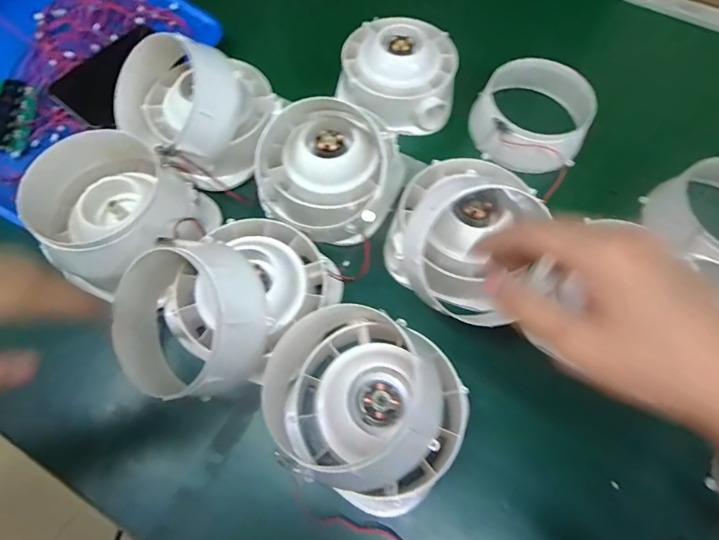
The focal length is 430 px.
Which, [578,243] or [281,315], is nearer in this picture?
[578,243]

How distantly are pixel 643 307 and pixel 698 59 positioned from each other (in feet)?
2.203

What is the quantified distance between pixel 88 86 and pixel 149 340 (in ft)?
1.075

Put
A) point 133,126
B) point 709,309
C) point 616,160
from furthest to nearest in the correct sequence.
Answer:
point 616,160 > point 133,126 > point 709,309

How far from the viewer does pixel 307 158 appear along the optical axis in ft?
1.334

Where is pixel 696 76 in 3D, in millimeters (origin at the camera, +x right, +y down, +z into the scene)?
(505, -290, 666)

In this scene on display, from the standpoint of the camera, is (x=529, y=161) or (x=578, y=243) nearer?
(x=578, y=243)

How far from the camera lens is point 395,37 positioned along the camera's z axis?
47.2cm

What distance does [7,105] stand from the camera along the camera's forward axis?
43.6 centimetres

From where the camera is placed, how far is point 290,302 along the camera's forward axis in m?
0.354

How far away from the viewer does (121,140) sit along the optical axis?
0.389 m

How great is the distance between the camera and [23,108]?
0.439m

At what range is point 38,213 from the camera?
37.8cm

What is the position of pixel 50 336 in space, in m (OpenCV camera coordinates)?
(-0.213, 0.046, 0.289)

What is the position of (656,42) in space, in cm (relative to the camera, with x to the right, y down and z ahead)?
(43.5, -33.4, 65.1)

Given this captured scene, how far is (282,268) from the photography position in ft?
1.157

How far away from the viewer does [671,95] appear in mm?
690

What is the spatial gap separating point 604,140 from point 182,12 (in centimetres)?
68.2

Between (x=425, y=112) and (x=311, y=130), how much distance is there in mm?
150

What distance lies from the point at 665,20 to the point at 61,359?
0.837 m

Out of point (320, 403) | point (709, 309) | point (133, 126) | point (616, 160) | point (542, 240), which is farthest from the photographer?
point (616, 160)

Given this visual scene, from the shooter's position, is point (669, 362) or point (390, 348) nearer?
point (669, 362)

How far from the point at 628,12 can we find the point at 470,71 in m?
0.223
